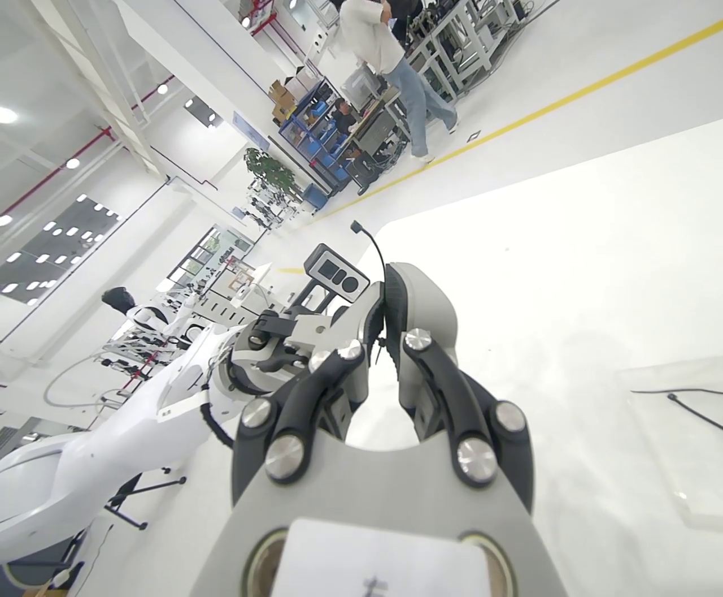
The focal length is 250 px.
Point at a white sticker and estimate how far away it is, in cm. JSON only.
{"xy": [327, 558], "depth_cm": 4.5}
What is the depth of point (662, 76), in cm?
130.5
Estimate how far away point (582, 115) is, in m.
1.563
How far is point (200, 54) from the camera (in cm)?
377.6
